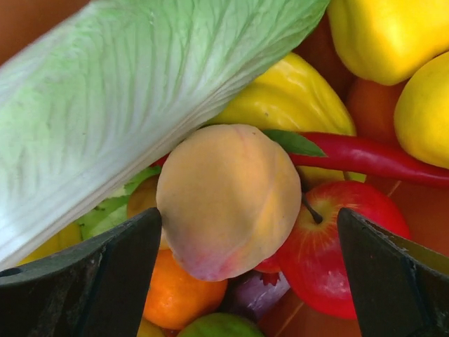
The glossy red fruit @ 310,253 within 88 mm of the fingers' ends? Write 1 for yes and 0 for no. 1
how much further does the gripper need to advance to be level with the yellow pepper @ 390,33 Roughly 84 mm
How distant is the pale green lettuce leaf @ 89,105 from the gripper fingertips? Roughly 85 mm
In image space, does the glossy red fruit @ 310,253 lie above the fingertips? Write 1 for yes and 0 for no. 0
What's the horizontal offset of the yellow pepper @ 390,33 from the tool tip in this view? 77 mm to the right
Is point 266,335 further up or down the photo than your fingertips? Down
